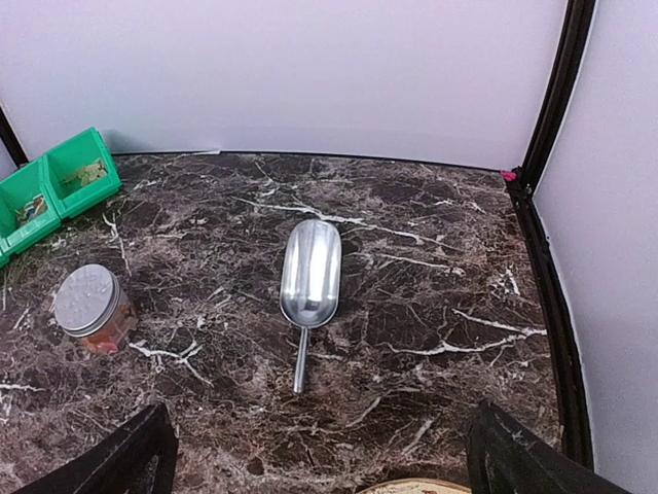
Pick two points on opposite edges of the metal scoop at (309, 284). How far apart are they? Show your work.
Physical size: about 17.5 cm
Endpoints: (299, 393), (316, 220)
Apparent size = sqrt((316 - 299)^2 + (393 - 220)^2) = 174 px
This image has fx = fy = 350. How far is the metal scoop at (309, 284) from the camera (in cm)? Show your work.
Depth = focal length * physical size / apparent size = 350 * 17.5 / 174 = 35.2 cm
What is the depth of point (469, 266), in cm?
40.4
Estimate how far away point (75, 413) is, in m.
0.291
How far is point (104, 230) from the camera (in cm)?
48.0
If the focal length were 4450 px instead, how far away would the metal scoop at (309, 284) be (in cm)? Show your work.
Depth = focal length * physical size / apparent size = 4450 * 17.5 / 174 = 447.6 cm
